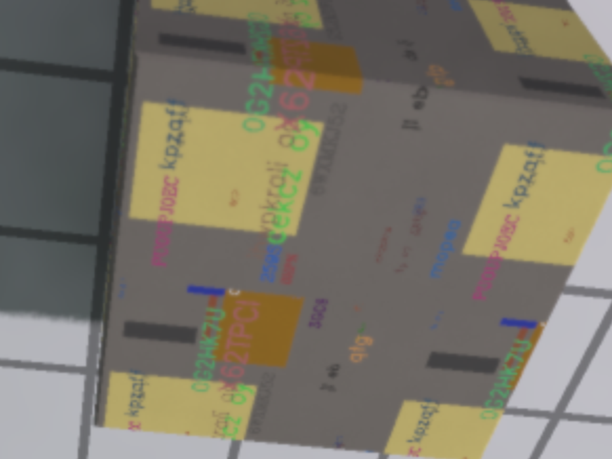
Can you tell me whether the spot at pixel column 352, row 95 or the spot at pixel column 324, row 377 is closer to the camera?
The spot at pixel column 352, row 95.

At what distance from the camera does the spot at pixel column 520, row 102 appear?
7.2in.

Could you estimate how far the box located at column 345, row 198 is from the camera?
7.5in.

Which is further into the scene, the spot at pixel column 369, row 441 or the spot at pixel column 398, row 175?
The spot at pixel column 369, row 441.

